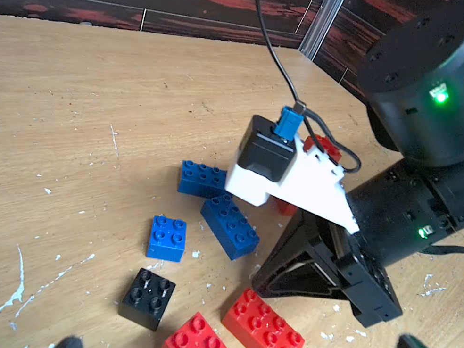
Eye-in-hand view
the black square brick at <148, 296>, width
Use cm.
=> roughly 3.2 centimetres
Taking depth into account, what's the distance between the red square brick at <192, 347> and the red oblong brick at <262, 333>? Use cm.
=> roughly 6.9 centimetres
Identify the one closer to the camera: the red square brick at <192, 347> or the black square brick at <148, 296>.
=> the red square brick
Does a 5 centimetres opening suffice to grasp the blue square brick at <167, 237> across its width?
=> yep
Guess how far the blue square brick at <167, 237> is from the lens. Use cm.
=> roughly 28.9 centimetres
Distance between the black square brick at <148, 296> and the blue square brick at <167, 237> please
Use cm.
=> roughly 5.6 centimetres
